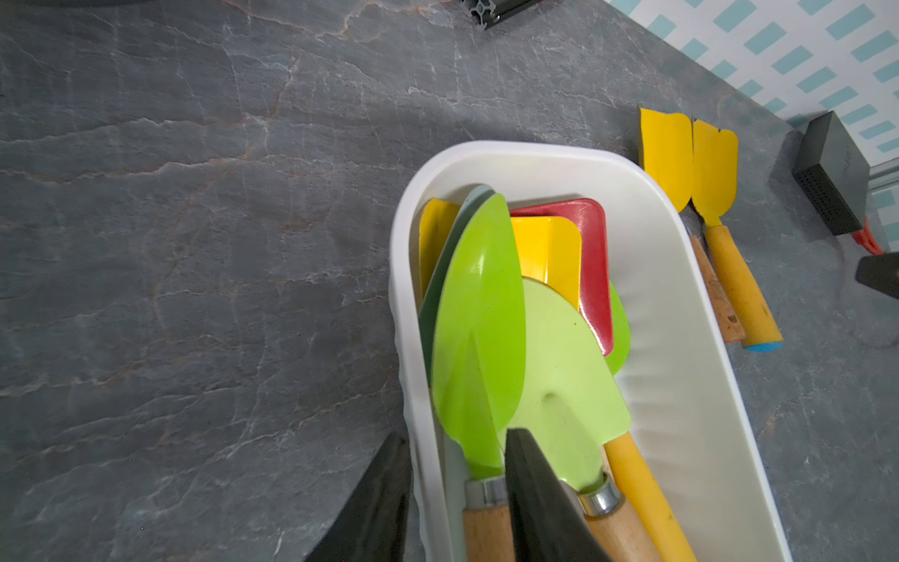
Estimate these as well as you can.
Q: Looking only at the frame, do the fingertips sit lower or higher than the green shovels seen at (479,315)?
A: lower
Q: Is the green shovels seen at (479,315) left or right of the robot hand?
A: right
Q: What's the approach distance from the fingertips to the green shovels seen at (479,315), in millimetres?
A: ~50 mm
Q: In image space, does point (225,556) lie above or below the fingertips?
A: below
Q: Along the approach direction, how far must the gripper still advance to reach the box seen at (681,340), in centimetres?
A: ~8.5 cm
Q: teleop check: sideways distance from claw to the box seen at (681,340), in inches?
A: right by 5.3 in
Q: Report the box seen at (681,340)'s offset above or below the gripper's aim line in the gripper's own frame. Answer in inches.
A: down by 1.1 in
